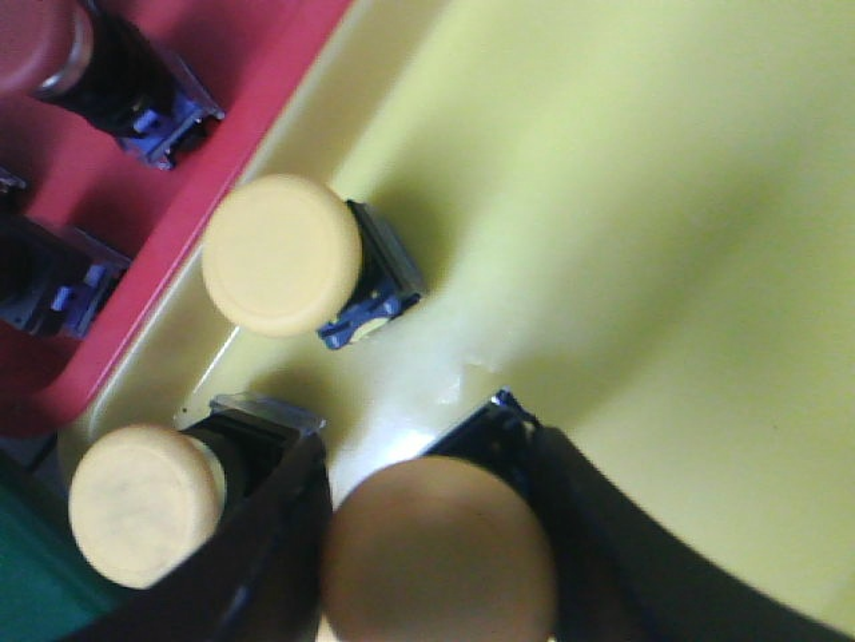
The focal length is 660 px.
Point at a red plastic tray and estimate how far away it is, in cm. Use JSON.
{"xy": [250, 52], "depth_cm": 23.9}
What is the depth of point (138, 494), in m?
0.16
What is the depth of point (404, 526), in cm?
9.1
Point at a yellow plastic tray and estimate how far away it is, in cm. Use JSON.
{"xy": [612, 181], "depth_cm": 21.2}
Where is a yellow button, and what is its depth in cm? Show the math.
Location: (281, 244)
Endpoints: (252, 330), (310, 181)
Size in pixels = √((310 − 252)² + (330 − 181)²) = 160 px
True size ≈ 3.8 cm
Depth = focal length × true size / size in pixels = 660 × 3.8 / 160 = 15.7 cm
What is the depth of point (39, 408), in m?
0.22
